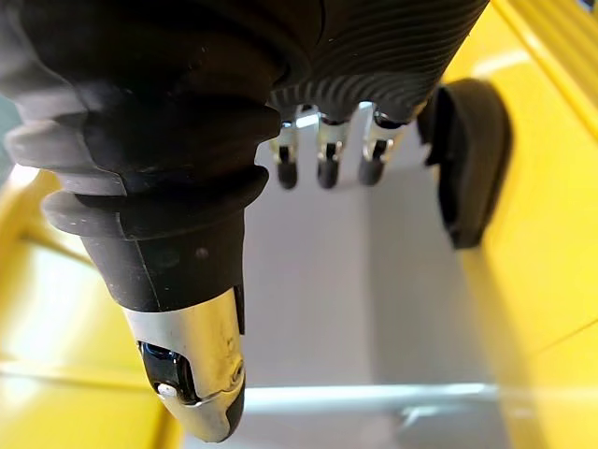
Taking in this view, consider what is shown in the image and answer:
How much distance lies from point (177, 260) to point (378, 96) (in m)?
0.09

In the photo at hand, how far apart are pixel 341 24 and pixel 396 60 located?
2.4 centimetres

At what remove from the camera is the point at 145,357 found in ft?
0.28

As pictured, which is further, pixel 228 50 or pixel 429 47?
pixel 429 47

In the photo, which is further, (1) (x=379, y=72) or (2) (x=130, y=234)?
(1) (x=379, y=72)

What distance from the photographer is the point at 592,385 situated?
211 mm

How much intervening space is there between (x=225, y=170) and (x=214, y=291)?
0.114 ft

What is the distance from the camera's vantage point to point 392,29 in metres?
0.07

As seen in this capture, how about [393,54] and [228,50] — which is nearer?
[228,50]

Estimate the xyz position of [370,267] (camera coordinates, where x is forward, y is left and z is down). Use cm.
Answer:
(68.4, -18.9, 7.6)

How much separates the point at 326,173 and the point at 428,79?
0.10 metres

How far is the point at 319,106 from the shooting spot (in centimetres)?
11.1

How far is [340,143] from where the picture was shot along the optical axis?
0.17 metres

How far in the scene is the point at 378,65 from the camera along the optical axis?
3.44 inches

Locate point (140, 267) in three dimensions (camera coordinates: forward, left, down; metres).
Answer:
(0.069, 0.037, 0.008)

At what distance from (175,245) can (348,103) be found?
84 millimetres

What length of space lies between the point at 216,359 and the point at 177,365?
0.01m

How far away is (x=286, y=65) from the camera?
67 millimetres

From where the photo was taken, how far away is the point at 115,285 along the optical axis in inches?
2.88

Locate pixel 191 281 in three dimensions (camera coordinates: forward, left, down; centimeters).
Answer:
(7.4, 2.7, 1.2)

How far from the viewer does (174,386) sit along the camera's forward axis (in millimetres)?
88
